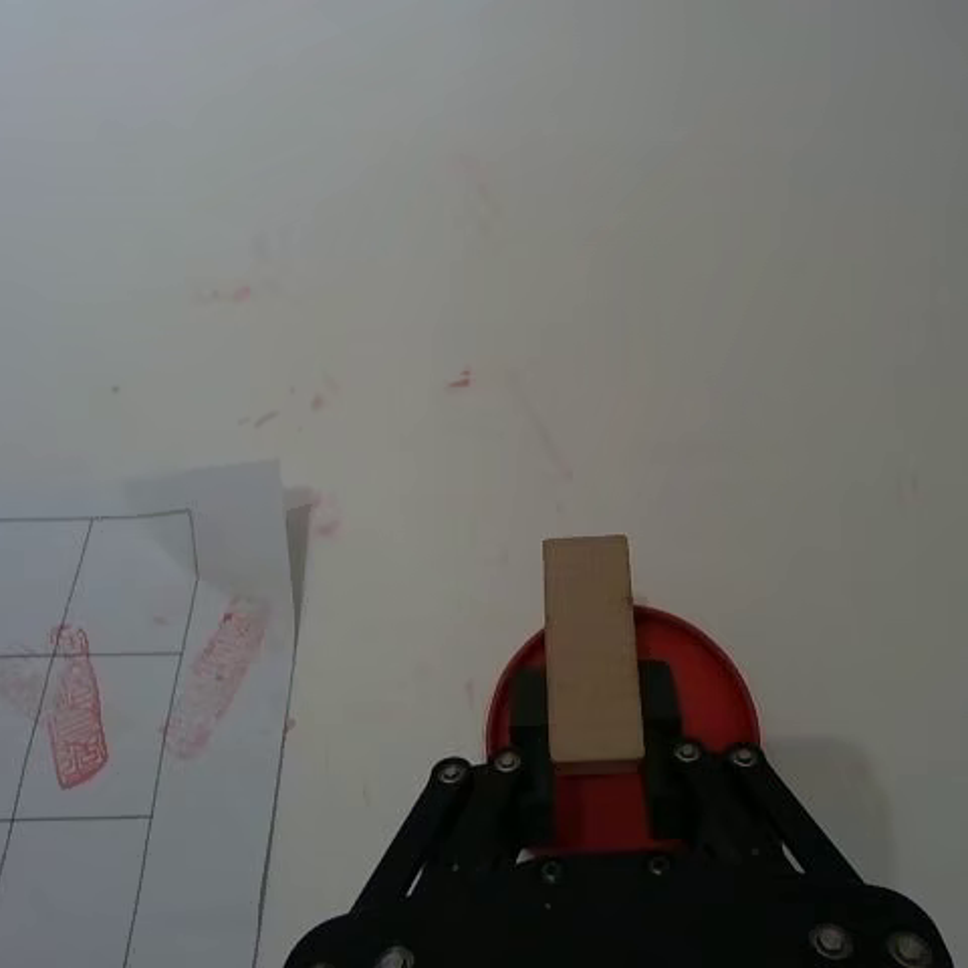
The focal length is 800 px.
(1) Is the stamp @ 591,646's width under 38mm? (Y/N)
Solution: Y
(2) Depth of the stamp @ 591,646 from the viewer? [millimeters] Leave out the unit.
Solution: 163
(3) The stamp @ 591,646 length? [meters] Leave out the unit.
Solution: 0.049
